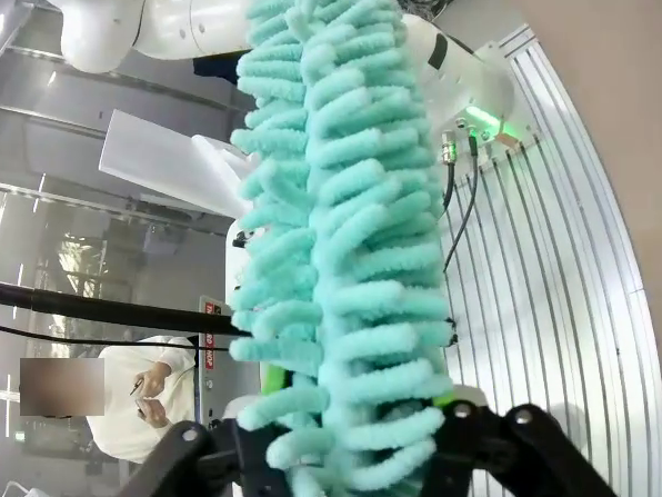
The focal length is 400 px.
Out of pixel column 172, row 261 and pixel column 447, row 103, which is closer in?
(1) pixel column 172, row 261 (2) pixel column 447, row 103
2
Give me the range from the camera to pixel column 196, row 86.
(1) 1.49 metres (2) 3.00 metres
2
If you stretched a string from pixel column 196, row 86 straight to pixel column 645, row 397, how long would it be?
(1) 5.62 metres (2) 3.40 metres (3) 9.27 metres
2
how far away is pixel column 153, row 132 from the camera in this shot
(1) 0.81 metres (2) 1.74 metres
1
Quick one: pixel column 470, row 60 or pixel column 200, row 29, which is farther out from the camera?
(1) pixel column 200, row 29 (2) pixel column 470, row 60
2
camera to pixel column 645, row 397 distance pls
(1) 0.37 metres (2) 0.74 metres
1
How far apart, point to point, are pixel column 153, row 132 and pixel column 470, row 60?
(1) 1.29 metres (2) 0.67 metres (3) 0.34 metres
2
